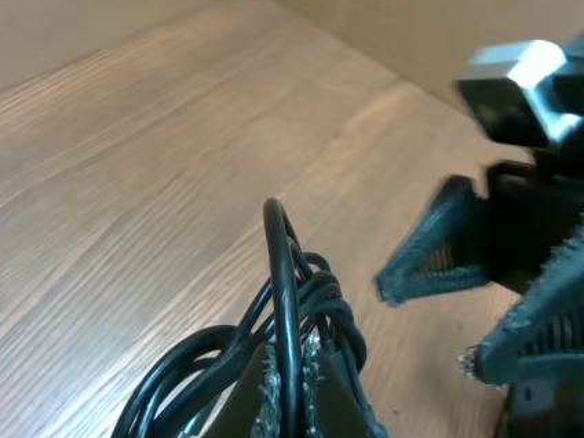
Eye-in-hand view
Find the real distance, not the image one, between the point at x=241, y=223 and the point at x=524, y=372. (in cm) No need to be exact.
44 cm
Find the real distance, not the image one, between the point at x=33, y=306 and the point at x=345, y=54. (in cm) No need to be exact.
70 cm
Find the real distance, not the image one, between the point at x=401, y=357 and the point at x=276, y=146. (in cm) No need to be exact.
34 cm
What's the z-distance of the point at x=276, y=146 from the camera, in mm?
About 674 mm from the camera.
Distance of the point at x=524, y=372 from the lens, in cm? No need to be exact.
Roughly 17 cm.
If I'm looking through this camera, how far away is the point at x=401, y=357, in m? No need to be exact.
Approximately 0.52 m.
